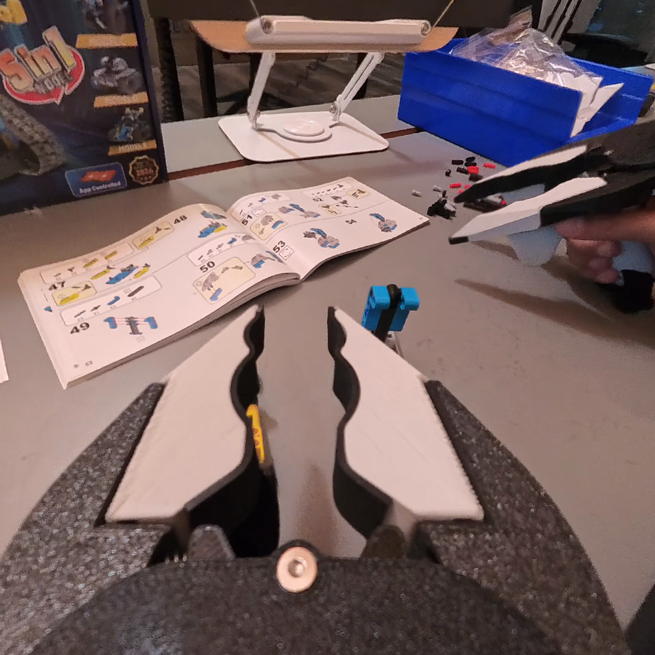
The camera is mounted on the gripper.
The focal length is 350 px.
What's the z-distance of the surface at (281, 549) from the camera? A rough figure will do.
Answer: about 16 cm
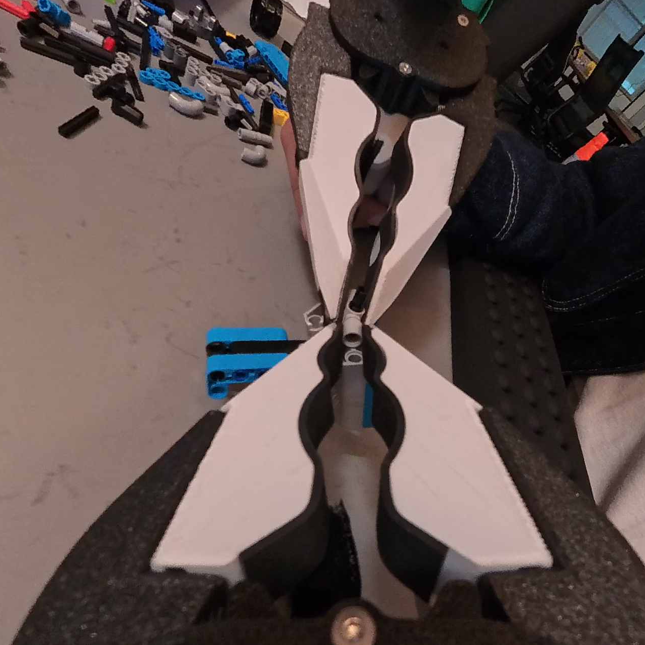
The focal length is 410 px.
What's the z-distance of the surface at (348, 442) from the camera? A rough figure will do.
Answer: about 19 cm
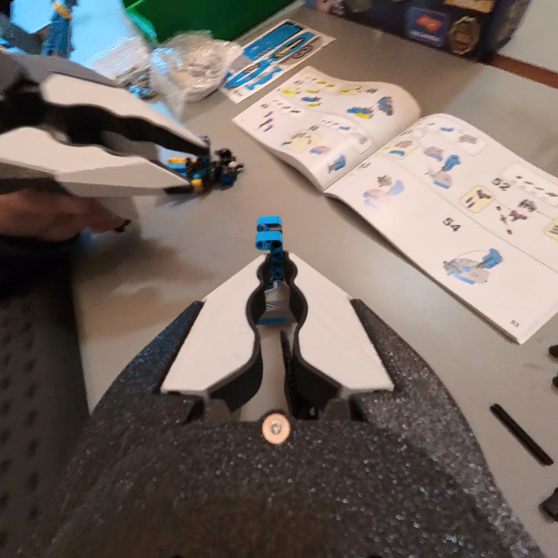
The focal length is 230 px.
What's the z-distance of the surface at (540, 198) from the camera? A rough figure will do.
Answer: about 18 cm
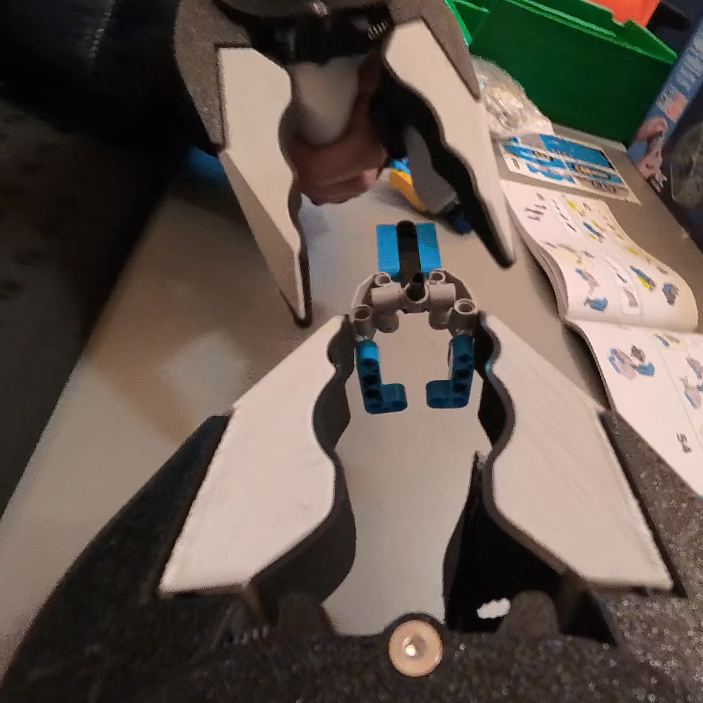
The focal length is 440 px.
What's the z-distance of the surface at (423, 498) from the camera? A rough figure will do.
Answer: about 20 cm
